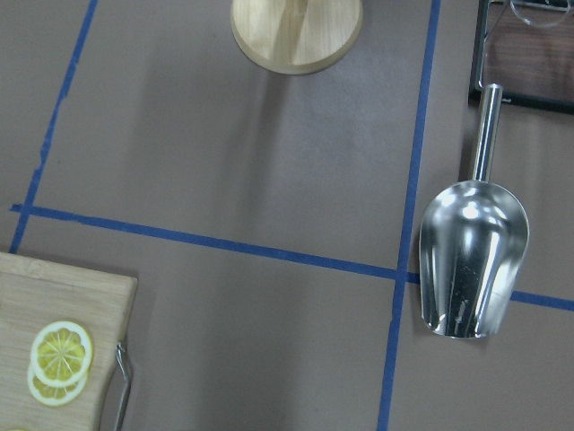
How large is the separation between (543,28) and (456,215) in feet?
0.84

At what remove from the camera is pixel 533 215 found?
422 millimetres

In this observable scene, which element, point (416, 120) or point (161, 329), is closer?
point (161, 329)

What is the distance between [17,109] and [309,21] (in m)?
0.35

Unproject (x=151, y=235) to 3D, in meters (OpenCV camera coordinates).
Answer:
(-0.143, 0.023, 0.433)

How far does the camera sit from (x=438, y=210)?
394 millimetres

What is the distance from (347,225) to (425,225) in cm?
7.6

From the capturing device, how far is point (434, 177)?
0.43 meters

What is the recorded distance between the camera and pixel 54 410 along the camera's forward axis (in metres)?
0.38

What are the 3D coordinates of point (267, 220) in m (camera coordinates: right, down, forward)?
(-0.021, 0.007, 0.432)

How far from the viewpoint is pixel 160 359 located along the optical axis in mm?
406

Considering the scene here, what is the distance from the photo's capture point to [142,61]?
0.48 metres

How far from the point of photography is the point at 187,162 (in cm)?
44.9

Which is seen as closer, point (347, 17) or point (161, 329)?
point (161, 329)

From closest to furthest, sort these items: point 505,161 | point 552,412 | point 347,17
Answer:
point 552,412 < point 505,161 < point 347,17

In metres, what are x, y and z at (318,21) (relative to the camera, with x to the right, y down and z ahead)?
(0.034, -0.217, 0.466)

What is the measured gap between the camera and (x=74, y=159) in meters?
0.46

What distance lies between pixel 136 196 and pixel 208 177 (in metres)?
0.08

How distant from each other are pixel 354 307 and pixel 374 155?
0.16 meters

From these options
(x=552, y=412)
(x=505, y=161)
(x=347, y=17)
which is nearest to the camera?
(x=552, y=412)

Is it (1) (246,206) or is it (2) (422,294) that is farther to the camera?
(1) (246,206)

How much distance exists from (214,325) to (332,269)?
0.13 metres

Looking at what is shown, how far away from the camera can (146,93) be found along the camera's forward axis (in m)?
0.47
